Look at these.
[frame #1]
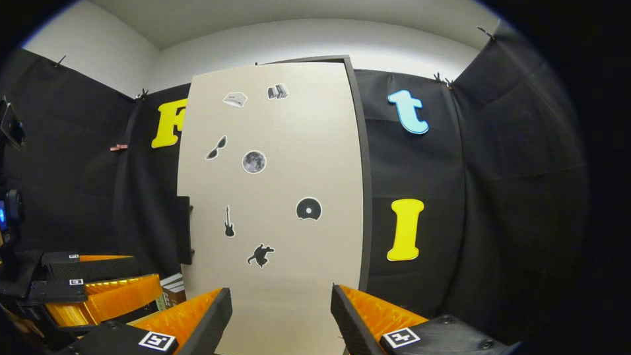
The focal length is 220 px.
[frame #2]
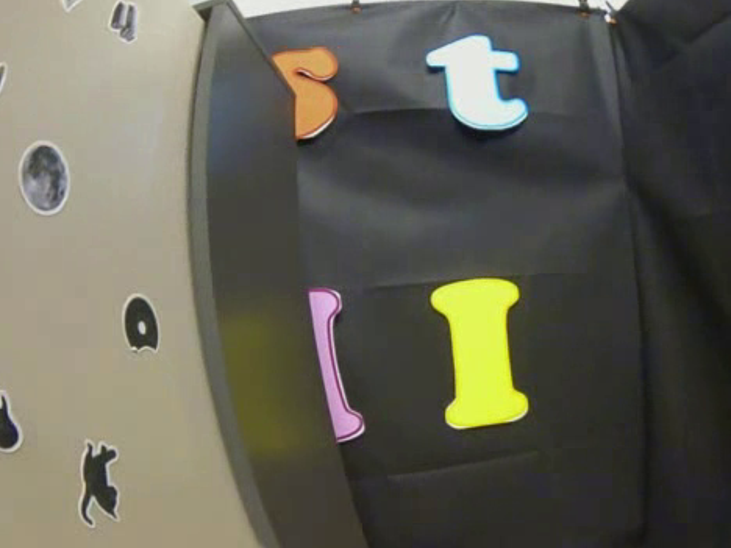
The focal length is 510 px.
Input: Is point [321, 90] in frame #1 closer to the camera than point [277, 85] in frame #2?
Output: yep
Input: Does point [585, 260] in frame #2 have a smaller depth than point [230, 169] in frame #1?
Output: nope
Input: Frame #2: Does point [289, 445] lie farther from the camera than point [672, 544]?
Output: nope
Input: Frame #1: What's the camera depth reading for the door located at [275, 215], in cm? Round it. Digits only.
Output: 39
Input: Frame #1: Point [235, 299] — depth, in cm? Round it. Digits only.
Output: 36
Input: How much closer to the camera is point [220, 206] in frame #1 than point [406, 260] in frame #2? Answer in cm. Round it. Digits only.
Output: 54
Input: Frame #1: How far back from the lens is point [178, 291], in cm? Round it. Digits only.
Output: 37
